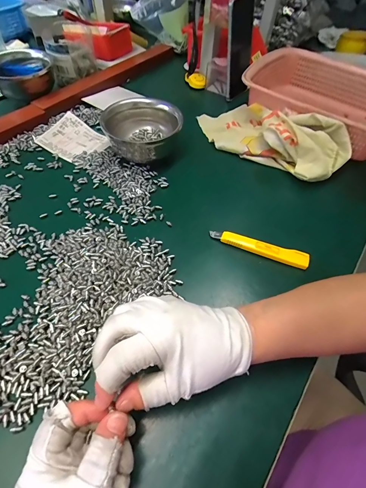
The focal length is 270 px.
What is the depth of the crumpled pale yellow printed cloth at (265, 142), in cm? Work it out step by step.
Opposite edges: (197, 116), (344, 165)
True size across the view ≈ 26.7 cm
Size in the image = √((344 − 197)² + (165 − 116)²) = 155 px
Distance = focal length × true size ÷ size in the image = 270 × 26.7 ÷ 155 = 46.5 cm
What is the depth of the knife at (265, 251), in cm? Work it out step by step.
Opposite edges: (209, 232), (309, 262)
True size across the view ≈ 13.9 cm
Size in the image = √((309 − 209)² + (262 − 232)²) = 104 px
Distance = focal length × true size ÷ size in the image = 270 × 13.9 ÷ 104 = 36.1 cm
